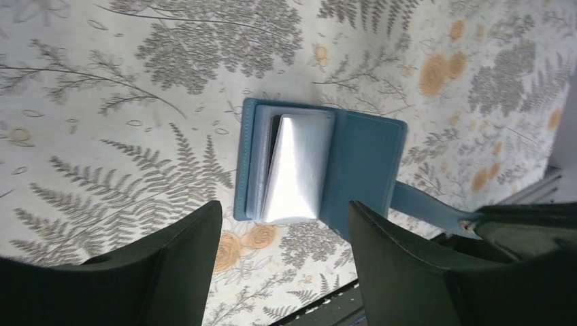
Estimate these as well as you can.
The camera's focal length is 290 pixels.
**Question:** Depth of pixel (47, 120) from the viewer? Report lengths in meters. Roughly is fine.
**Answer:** about 0.17m

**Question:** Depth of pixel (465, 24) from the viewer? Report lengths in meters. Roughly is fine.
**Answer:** about 0.33m

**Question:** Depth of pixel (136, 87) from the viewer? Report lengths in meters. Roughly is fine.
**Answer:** about 0.19m

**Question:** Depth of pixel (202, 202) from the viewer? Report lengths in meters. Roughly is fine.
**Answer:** about 0.23m

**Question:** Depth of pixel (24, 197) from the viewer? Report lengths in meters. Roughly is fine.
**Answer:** about 0.18m

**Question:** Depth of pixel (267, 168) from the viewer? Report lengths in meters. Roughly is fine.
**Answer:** about 0.23m

